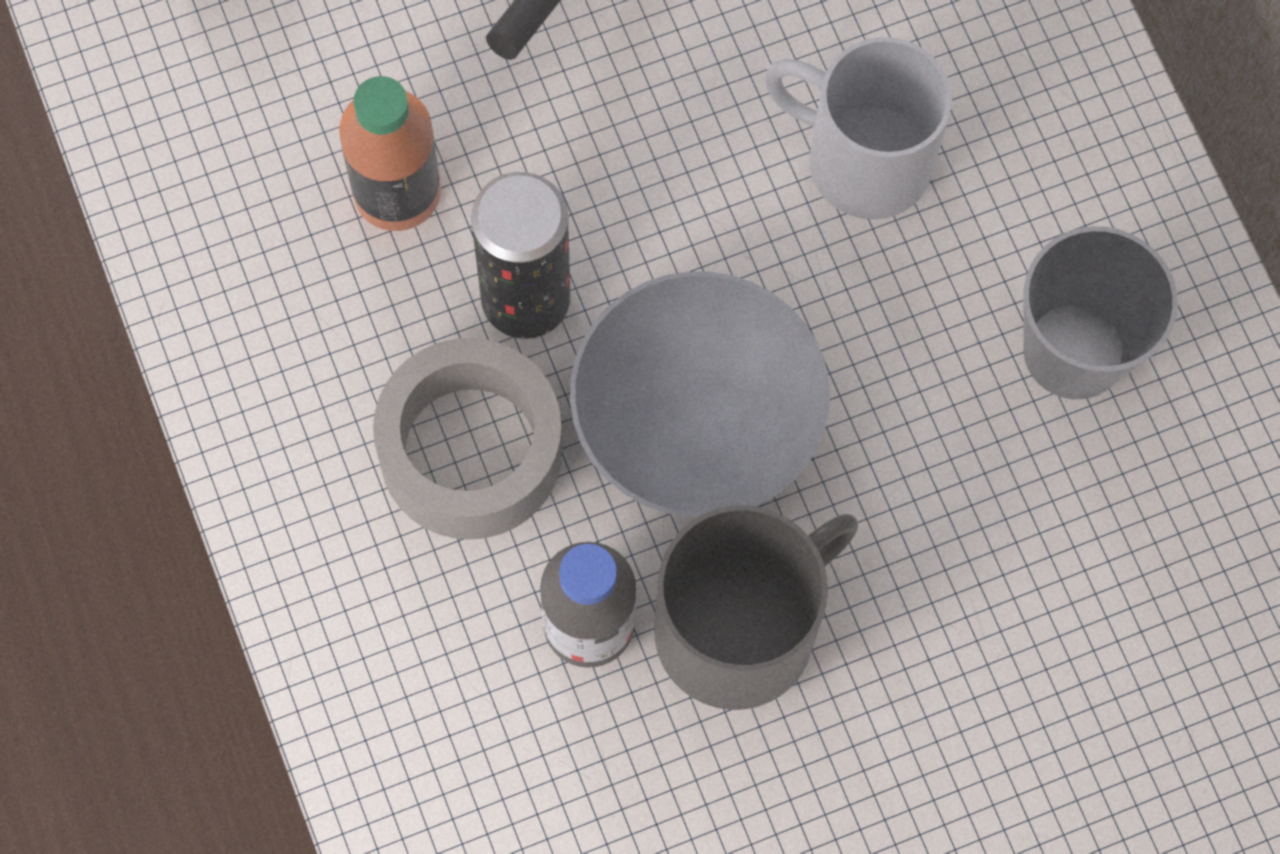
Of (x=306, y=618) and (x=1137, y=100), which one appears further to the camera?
(x=1137, y=100)

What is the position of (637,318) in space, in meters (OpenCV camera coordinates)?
(-0.001, -0.063, 1.593)

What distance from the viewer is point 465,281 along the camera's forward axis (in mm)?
1628

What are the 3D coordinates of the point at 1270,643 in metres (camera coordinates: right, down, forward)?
(0.360, 0.124, 1.568)

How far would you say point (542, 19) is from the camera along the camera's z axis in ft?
5.290

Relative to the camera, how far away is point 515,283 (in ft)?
5.005

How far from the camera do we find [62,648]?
88.13 inches

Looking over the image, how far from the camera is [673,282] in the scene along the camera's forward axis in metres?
1.582

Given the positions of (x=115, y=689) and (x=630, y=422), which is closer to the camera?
(x=630, y=422)

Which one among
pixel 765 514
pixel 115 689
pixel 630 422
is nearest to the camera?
pixel 765 514

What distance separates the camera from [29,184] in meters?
2.362

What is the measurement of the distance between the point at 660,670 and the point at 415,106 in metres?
0.348

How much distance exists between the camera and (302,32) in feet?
5.500

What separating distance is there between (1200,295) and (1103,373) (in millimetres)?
137

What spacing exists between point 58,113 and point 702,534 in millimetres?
482

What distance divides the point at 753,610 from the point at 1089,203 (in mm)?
326

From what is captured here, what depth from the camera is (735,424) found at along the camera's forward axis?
1599 millimetres

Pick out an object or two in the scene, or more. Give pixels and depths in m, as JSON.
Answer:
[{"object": "mug", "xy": [743, 603], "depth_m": 1.567}, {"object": "bottle", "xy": [588, 604], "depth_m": 1.463}]
